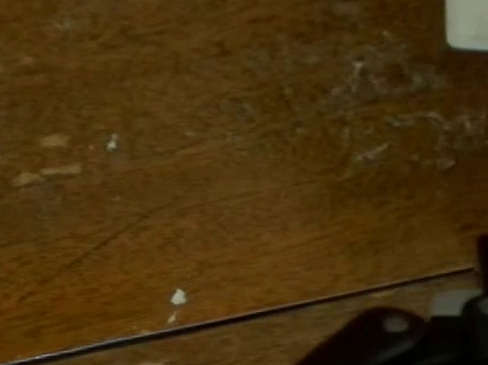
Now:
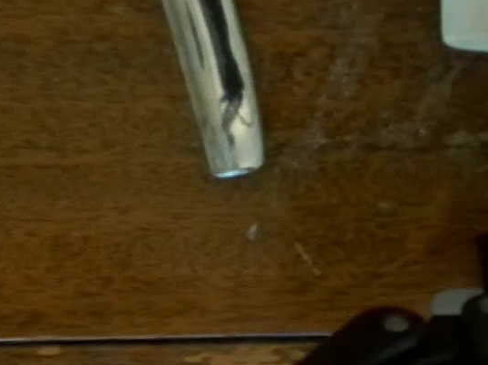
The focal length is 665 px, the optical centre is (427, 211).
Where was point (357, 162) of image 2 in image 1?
out of view
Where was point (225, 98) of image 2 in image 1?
out of view
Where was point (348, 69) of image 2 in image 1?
out of view
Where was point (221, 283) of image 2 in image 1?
out of view
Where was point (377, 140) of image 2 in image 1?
out of view
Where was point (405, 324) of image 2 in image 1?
on the gripper
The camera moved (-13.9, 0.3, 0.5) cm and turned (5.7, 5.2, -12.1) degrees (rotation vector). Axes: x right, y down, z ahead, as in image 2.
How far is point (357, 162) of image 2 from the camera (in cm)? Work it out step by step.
In image 1: out of view, so can't triangulate
Estimated depth: about 17.5 cm
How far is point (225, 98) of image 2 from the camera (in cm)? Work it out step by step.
In image 1: out of view, so can't triangulate
Estimated depth: about 16.2 cm
